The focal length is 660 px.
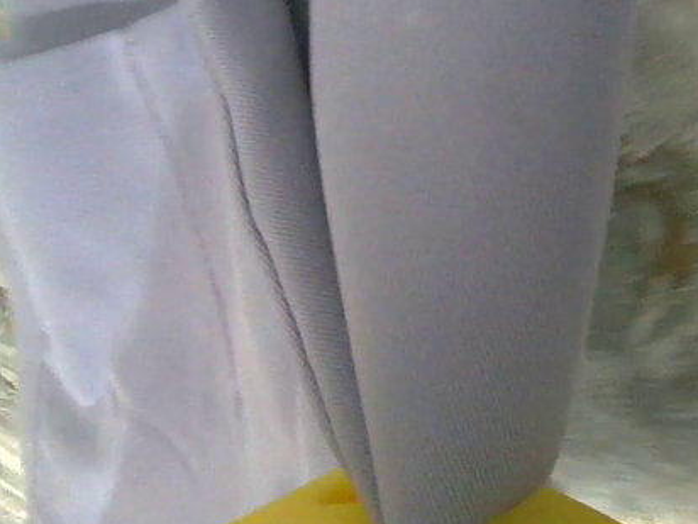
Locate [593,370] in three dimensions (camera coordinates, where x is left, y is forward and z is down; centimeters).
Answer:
(-6.0, 15.7, 2.6)

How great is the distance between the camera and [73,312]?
23.7 centimetres

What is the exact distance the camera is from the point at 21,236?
24.2cm

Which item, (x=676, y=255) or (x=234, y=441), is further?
(x=234, y=441)

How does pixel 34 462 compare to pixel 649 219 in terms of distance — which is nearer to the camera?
pixel 649 219

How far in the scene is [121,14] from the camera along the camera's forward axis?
0.663 feet

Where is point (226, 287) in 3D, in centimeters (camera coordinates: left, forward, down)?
(3.7, 20.4, 0.8)

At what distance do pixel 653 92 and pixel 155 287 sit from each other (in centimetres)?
15.8

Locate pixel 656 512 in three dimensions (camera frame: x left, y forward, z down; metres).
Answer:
(-0.075, 0.157, 0.062)

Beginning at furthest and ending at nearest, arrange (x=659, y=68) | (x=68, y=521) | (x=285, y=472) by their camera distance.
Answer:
(x=68, y=521) → (x=285, y=472) → (x=659, y=68)

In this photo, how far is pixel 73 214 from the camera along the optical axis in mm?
228

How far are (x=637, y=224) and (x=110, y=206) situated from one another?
0.161m

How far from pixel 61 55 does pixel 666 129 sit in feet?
0.599

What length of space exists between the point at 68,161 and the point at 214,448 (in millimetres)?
106

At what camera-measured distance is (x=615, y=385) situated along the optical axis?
156mm

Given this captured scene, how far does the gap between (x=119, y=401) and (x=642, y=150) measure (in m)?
0.188

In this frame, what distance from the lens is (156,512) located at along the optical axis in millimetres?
241

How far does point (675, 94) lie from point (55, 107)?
0.616 feet

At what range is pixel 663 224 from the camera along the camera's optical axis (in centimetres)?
14.3

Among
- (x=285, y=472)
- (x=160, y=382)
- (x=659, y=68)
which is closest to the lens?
(x=659, y=68)

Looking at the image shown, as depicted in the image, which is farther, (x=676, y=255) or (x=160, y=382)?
(x=160, y=382)

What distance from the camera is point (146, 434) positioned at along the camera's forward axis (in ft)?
0.772

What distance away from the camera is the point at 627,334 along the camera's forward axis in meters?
0.152
